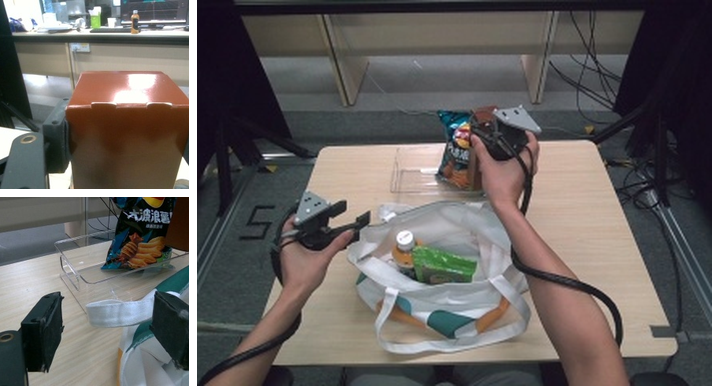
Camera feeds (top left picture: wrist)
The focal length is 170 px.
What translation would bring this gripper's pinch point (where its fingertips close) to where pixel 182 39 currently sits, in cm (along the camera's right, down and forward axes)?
(42.1, -27.7, 70.2)

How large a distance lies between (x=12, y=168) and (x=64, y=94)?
208.7 centimetres

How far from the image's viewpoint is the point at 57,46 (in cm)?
156.4

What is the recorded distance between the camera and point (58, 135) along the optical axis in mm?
72

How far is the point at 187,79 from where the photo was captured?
4.440 feet

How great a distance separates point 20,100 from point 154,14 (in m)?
1.380

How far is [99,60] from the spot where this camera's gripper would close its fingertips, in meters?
1.450

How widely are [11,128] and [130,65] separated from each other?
1129mm

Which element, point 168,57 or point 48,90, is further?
point 48,90

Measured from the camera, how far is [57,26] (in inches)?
64.14

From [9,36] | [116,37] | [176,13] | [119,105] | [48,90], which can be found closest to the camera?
[119,105]

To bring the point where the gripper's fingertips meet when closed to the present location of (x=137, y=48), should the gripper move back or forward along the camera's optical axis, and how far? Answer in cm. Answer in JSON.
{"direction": "forward", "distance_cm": 125.9}

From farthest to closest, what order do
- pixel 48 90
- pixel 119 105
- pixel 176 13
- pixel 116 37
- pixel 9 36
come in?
pixel 48 90 > pixel 176 13 > pixel 9 36 > pixel 116 37 > pixel 119 105

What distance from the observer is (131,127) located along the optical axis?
7.6 centimetres

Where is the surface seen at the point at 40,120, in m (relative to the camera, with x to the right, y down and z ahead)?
(-0.500, 0.247, 1.641)

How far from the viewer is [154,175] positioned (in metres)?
0.087

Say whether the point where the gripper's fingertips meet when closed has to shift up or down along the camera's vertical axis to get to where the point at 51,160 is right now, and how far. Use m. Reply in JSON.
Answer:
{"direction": "down", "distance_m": 0.022}

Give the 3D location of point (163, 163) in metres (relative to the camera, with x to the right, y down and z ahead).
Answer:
(0.035, 0.035, 0.083)

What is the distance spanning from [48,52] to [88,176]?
1.657 m

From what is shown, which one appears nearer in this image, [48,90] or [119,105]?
[119,105]

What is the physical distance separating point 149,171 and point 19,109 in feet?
4.849

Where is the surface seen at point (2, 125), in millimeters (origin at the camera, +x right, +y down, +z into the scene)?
(-739, 252, 1437)

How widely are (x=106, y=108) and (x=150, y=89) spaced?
0.028m

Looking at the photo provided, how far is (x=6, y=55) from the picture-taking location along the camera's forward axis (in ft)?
3.964

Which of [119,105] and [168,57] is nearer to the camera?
[119,105]

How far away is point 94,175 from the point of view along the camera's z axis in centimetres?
8.8

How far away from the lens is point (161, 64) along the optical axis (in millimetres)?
1368
